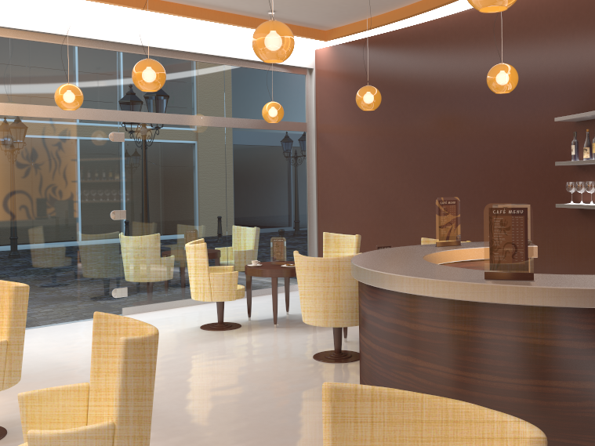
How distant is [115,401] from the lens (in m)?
2.90

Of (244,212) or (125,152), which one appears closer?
(125,152)

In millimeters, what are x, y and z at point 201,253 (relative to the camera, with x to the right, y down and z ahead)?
(-1075, 339, 7821)

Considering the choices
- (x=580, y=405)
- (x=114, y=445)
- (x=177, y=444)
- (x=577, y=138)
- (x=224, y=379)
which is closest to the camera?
(x=114, y=445)

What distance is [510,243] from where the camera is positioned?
3.74m

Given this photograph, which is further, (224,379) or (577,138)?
(577,138)

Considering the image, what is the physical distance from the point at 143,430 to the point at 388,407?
4.44ft

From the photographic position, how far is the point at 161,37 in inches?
362

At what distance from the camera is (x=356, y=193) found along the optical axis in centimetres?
1038

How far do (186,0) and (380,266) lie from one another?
5566 millimetres

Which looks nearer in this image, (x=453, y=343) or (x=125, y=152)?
(x=453, y=343)

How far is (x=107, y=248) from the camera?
8.92m

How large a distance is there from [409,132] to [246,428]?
5.71 m

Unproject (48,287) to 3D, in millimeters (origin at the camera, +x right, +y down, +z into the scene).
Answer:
(-2974, 766, 8460)

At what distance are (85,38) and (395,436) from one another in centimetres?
764

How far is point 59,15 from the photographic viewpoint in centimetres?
833

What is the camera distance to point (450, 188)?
350 inches

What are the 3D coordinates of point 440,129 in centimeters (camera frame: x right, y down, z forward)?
(187, -122, 898)

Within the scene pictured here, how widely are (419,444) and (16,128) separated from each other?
728 cm

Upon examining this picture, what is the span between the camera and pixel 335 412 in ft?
6.99

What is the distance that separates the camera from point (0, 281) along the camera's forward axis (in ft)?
16.4

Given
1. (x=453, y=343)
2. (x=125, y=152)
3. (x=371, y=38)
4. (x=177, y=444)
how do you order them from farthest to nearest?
1. (x=371, y=38)
2. (x=125, y=152)
3. (x=177, y=444)
4. (x=453, y=343)

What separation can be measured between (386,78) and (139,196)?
379 cm
